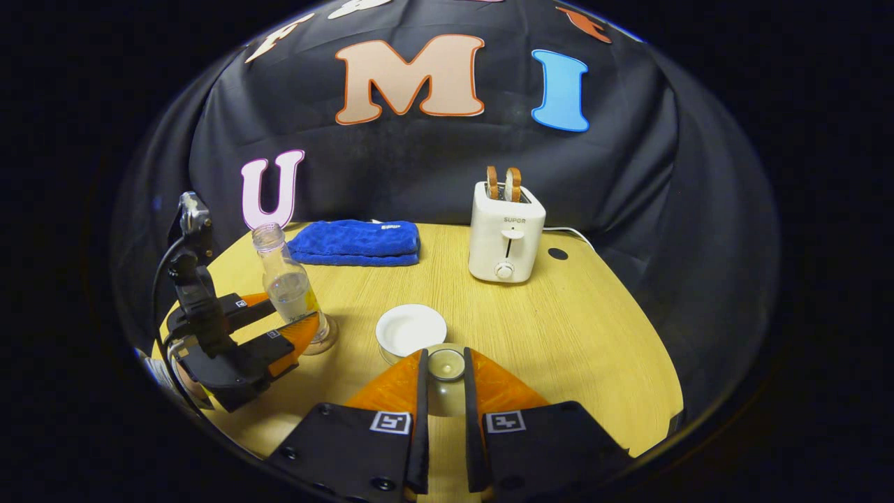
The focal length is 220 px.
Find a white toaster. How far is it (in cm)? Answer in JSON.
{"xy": [507, 222], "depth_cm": 35.3}
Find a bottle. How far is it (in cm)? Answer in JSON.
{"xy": [287, 281], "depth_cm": 20.4}
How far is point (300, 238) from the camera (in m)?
0.480
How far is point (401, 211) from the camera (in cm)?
64.4
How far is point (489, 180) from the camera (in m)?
0.411
